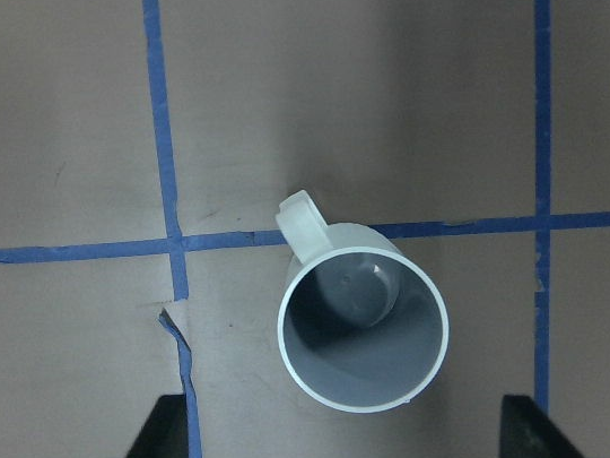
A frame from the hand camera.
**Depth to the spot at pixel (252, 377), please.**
about 35.6 centimetres

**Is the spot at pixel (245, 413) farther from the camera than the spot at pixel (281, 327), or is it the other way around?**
the spot at pixel (245, 413)

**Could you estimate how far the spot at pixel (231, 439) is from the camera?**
about 36.3 centimetres

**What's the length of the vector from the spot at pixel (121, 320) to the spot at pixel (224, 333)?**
about 6.8 centimetres

